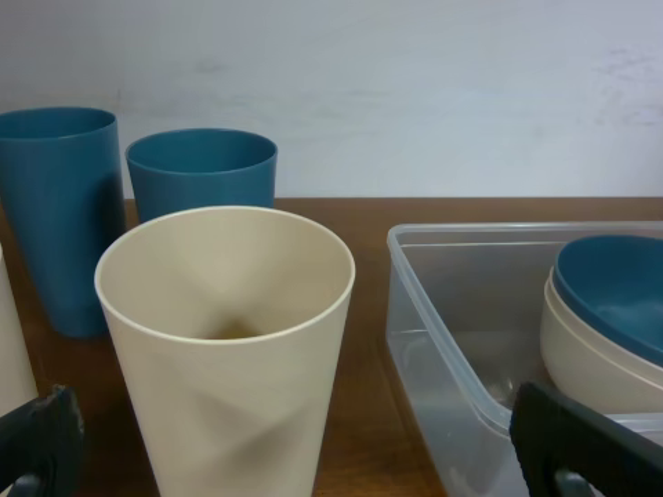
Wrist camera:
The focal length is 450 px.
(1) In terms of the image's left and right, which way does the blue bowl near (652, 289) go to reach the container near (471, 268)?
Solution: Left.
(2) hey, in this photo is the blue cup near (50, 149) on the left or right side of the blue bowl near (652, 289)?
Solution: Left.
(3) In the image, to move the blue cup to the blue bowl near (652, 289), is the direction down or up?
Solution: Down.
(4) Please state whether the blue cup is down or up from the container near (471, 268) in the image frame.
Solution: Up.
